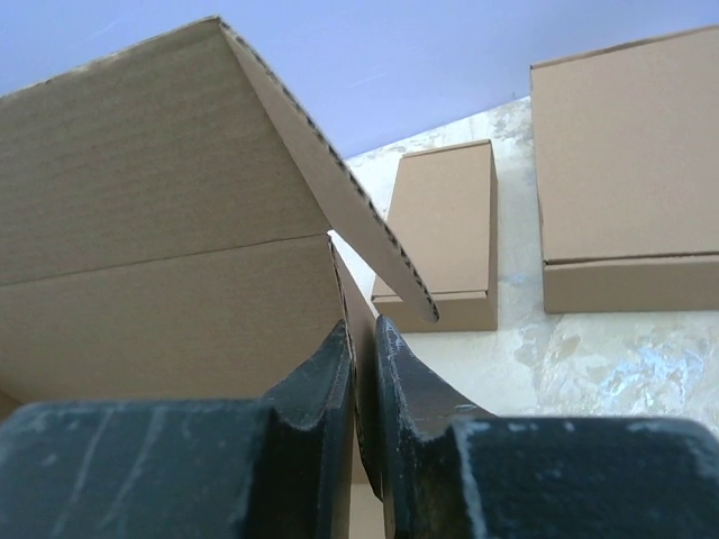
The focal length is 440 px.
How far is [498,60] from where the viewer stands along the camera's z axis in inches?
19.40

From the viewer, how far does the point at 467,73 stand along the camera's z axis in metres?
0.501

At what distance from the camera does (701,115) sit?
1.090 ft

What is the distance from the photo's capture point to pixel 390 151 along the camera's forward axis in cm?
55.3

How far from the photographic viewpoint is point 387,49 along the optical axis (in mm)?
474

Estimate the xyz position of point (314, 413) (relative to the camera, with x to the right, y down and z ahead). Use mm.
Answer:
(-9, 22, 72)

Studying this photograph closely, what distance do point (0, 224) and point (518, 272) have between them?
34.6 centimetres

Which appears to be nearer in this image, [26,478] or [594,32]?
[26,478]

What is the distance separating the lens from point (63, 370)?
0.220 m

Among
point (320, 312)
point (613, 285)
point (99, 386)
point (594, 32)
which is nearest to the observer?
point (320, 312)

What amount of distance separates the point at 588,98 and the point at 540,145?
0.228 ft

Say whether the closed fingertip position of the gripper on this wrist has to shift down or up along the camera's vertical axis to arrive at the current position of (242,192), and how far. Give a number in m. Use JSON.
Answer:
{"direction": "up", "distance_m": 0.040}

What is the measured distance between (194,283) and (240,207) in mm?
43

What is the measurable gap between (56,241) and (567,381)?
12.16 inches

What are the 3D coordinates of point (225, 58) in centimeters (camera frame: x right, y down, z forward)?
(-2.9, -4.4, 8.9)

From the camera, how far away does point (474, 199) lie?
38.0 centimetres

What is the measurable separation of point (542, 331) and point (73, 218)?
1.024ft

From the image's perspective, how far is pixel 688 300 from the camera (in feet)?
0.990

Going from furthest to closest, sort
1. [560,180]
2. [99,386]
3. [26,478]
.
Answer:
[560,180], [99,386], [26,478]

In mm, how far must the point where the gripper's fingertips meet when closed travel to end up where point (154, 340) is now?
93

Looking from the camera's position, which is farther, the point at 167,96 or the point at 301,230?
the point at 301,230

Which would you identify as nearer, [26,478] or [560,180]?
[26,478]

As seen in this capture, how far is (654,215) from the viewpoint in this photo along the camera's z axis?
0.295 meters

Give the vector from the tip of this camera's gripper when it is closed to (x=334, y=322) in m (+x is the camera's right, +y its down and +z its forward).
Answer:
(-0.010, -0.002, 0.002)

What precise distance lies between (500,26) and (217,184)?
463 millimetres

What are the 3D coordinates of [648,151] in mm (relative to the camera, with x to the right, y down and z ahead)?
(212, -95, 330)

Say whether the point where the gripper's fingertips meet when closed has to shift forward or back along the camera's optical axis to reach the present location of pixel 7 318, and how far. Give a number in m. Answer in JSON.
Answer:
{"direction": "forward", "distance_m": 0.038}
